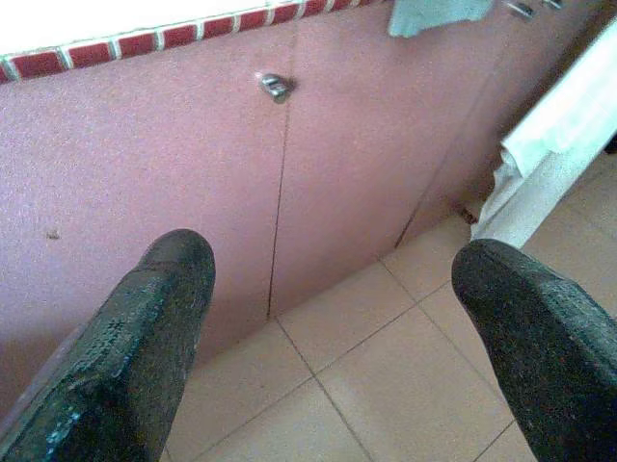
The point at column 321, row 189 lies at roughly 0.511 metres from the camera.
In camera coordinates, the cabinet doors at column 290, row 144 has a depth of 0.405 metres.
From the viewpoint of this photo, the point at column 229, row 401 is 0.766 metres away.
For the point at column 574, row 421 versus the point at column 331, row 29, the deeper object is the point at column 331, row 29.
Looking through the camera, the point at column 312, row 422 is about 0.766 metres away.
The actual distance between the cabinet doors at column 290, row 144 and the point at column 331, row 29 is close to 0.123 metres.
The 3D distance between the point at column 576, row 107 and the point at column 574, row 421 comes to 0.710 metres.
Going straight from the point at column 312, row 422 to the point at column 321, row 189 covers 0.506 metres.
